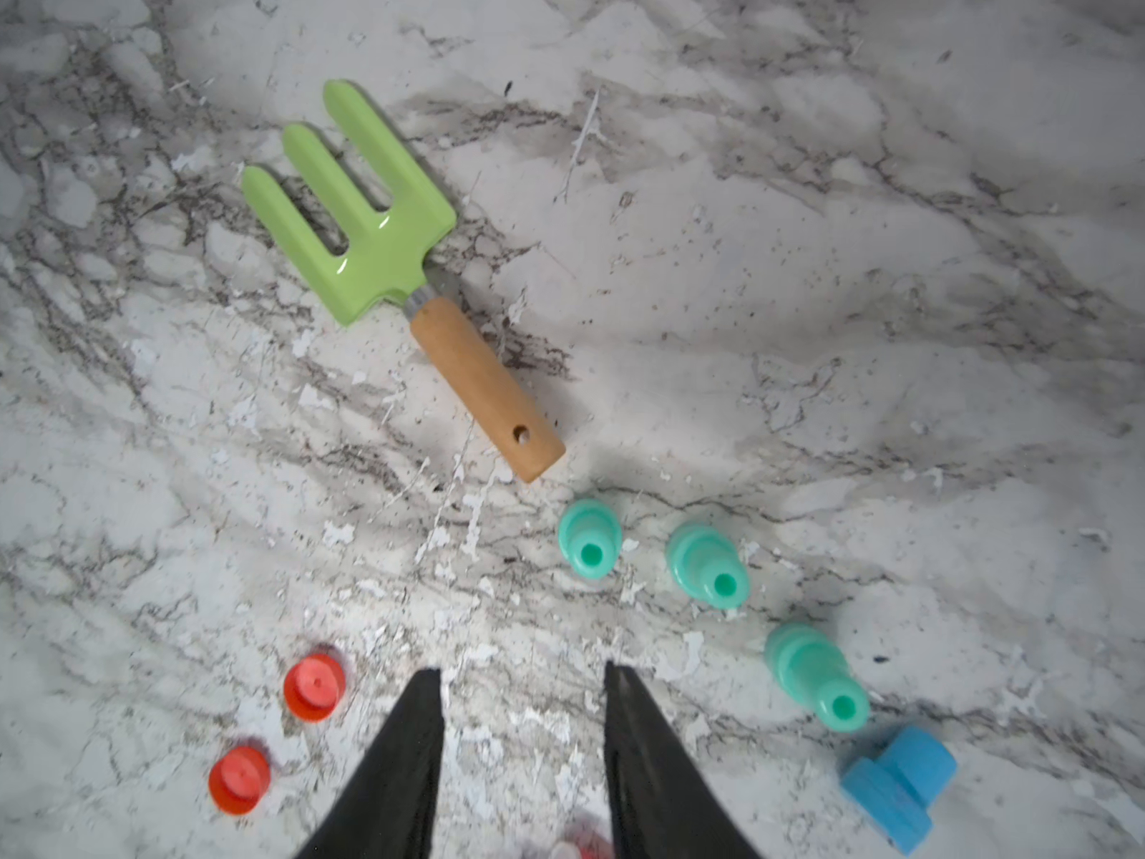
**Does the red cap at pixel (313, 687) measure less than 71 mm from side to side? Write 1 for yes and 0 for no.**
1

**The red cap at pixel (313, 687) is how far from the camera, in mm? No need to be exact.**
Approximately 223 mm.

